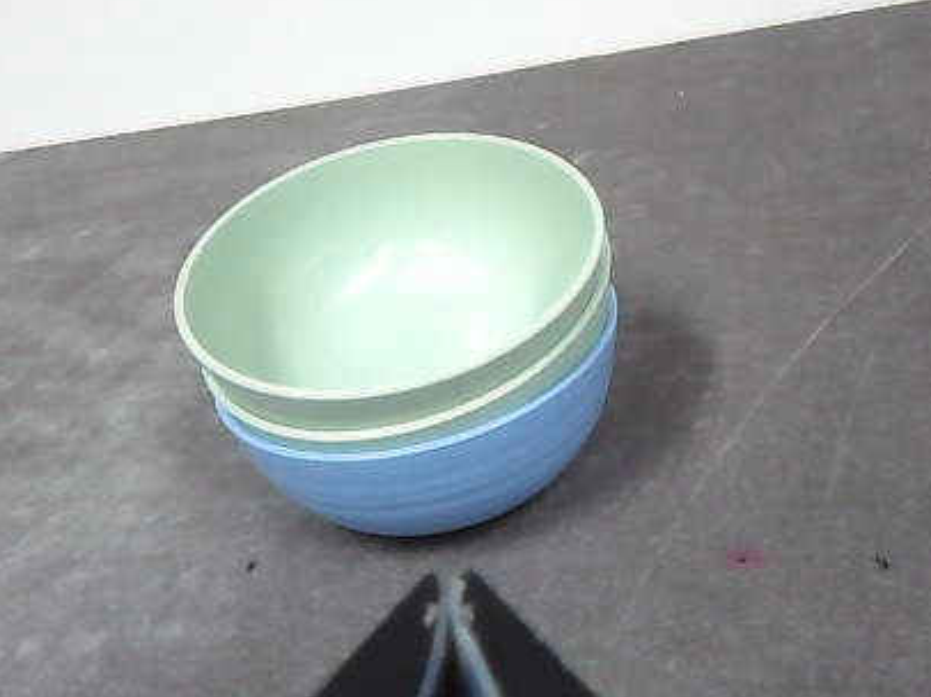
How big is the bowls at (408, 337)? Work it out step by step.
Physical size ≈ 12.3 cm
Edge pixels: (214, 402), (610, 270)
Apparent size = √((610 - 214)² + (402 - 270)²) = 417 px
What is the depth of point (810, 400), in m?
0.354
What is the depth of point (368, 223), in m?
0.377
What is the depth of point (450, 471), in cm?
29.2
